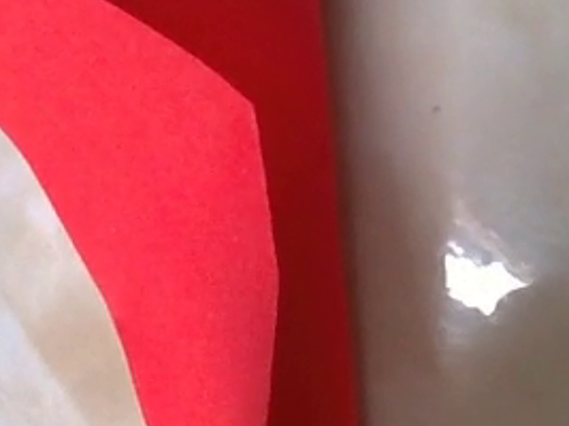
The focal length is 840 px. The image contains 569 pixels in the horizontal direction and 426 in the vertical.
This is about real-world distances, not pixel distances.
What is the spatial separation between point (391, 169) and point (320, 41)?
0.043 feet

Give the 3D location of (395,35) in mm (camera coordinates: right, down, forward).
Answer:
(9, -15, 73)

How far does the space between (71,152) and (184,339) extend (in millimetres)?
28

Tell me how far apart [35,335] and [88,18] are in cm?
5.8

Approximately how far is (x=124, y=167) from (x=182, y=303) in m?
0.018

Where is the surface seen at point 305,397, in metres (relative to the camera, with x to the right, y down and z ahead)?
(0.002, 0.019, 0.087)

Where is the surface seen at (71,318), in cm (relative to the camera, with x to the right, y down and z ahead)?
(-3.1, 1.6, 12.1)

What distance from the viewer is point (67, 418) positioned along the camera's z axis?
5.14 inches

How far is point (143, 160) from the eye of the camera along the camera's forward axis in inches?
3.79

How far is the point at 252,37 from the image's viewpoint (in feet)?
0.261

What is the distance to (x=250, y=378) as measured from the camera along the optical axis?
94 mm

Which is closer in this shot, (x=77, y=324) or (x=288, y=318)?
(x=288, y=318)

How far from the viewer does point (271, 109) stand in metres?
0.081

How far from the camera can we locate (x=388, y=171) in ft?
0.251

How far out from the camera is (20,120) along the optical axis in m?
0.110

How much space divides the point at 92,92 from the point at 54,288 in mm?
37

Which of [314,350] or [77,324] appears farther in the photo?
[77,324]

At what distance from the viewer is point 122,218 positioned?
102 mm

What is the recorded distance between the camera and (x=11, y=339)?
5.39 inches

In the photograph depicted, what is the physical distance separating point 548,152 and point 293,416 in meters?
0.039
